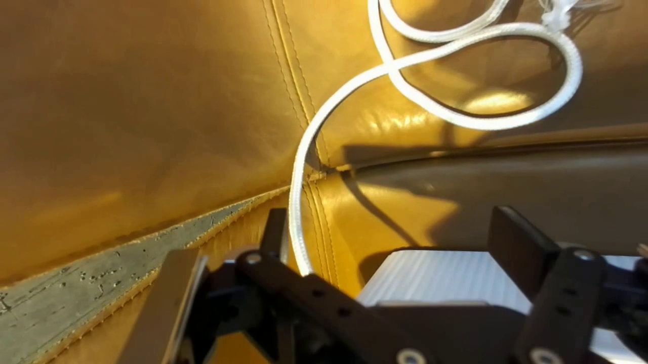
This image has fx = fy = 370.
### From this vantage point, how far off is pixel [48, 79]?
15.1cm

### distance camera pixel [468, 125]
22.7cm

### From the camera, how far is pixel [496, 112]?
22.4cm

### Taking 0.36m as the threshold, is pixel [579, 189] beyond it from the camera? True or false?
false

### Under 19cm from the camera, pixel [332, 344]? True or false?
true

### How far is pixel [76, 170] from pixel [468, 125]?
20.7cm

